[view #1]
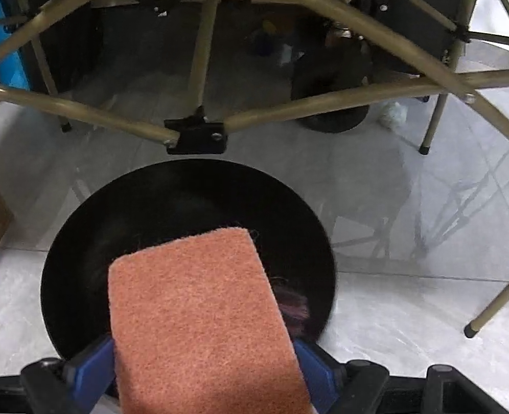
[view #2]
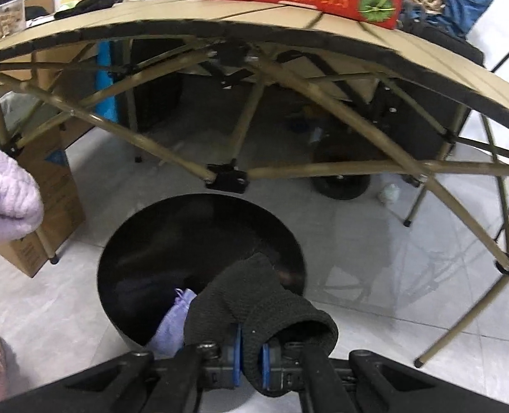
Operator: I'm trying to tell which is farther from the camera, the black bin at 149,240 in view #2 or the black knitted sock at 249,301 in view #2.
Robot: The black bin
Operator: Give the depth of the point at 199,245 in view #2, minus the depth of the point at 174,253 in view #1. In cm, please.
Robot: 28.0 cm
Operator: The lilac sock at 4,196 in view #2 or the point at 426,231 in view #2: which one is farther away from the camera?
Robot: The point at 426,231 in view #2
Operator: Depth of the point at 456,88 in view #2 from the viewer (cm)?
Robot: Around 15.4 cm
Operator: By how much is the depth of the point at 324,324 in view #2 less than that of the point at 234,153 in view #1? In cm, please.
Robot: 64.1 cm
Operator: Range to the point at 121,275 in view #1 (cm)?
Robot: Around 14.4 cm
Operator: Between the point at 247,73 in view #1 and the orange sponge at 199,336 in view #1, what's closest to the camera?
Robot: The orange sponge at 199,336 in view #1
